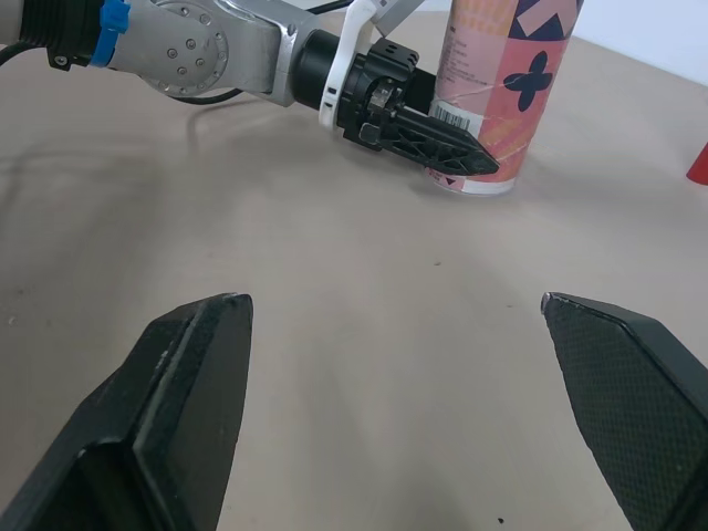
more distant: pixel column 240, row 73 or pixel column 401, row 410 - pixel column 240, row 73
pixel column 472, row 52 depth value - 248 mm
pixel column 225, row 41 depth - 260 mm
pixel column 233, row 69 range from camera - 272 mm
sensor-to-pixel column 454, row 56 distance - 261 mm
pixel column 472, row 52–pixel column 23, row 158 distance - 283 mm
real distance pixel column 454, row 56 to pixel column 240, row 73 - 135 mm
